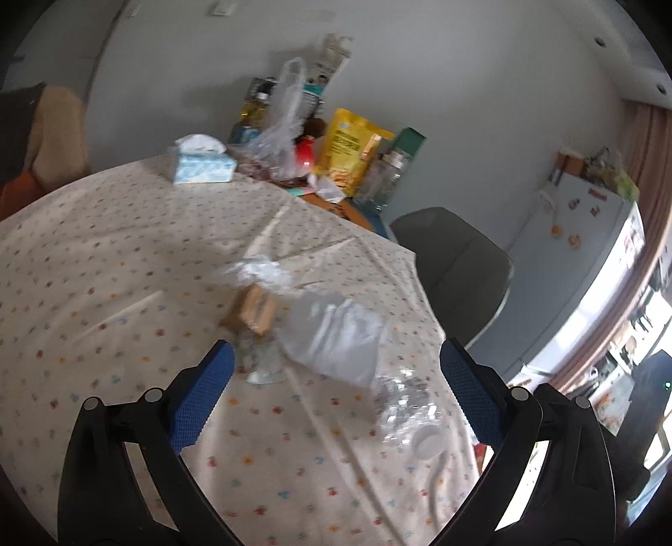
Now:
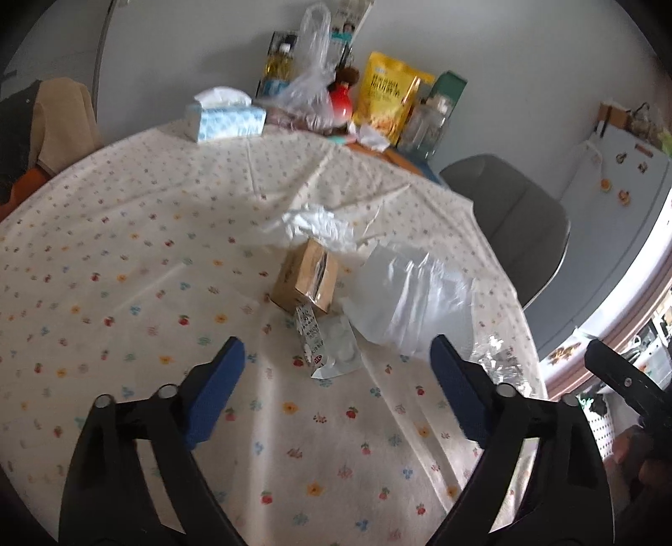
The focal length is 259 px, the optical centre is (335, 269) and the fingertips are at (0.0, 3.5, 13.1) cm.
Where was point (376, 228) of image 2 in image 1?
[314, 276]
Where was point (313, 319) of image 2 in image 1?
[251, 340]
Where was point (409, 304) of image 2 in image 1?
[326, 336]
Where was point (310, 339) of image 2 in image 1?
[248, 354]
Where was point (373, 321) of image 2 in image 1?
[297, 346]
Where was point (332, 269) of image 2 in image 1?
[271, 306]
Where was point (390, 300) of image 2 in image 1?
[311, 332]
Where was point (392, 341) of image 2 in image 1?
[311, 362]
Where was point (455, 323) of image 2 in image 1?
[363, 353]
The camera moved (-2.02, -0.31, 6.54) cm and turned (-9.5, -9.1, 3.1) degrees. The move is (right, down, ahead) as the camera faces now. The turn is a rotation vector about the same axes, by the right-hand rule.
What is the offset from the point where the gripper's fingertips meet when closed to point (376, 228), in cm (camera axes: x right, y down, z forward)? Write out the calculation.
Match in image 1: (314, 276)
Lens distortion: small
With the camera's turn undone = (314, 276) rotated by (9.5, 9.1, -3.1) degrees = (355, 233)
Shift in x = 355 − 376 = -21 px
Pixels from centre = 355 − 335 = 20 px
Depth = (focal length × move right − pixels from centre × move ahead) ÷ shift = (259 × (-2.02) − 20 × 6.54) ÷ (-21) = (-523.18 − 130.8) ÷ (-21) = -653.98 ÷ (-21) = 31.1 cm
Right of the camera = (x − centre x) × depth ÷ focal length = (376 − 335) × 31.1 ÷ 259 = 4.9 cm
Down from the camera = (y − centre y) × depth ÷ focal length = (228 − 269) × 31.1 ÷ 259 = -4.9 cm
From the fingertips = (right, down, depth) − fingertips = (4.9, -4.9, 31.1) − (0.0, 3.5, 13.1) = (4.9, -8.4, 18.0) cm
Is that point where the fingertips would close? no
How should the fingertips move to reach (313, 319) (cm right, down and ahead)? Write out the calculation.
Match in image 1: (251, 340)
Lens distortion: too large to triangulate
Estimated depth ≈ 14.9 cm
Right of the camera = (x − centre x) × depth ÷ focal length = (313 − 335) × 14.9 ÷ 259 = -1.3 cm
Down from the camera = (y − centre y) × depth ÷ focal length = (319 − 269) × 14.9 ÷ 259 = 2.9 cm
From the fingertips = (right, down, depth) − fingertips = (-1.3, 2.9, 14.9) − (0.0, 3.5, 13.1) = (-1.3, -0.6, 1.8) cm
Is that point where the fingertips would close? no
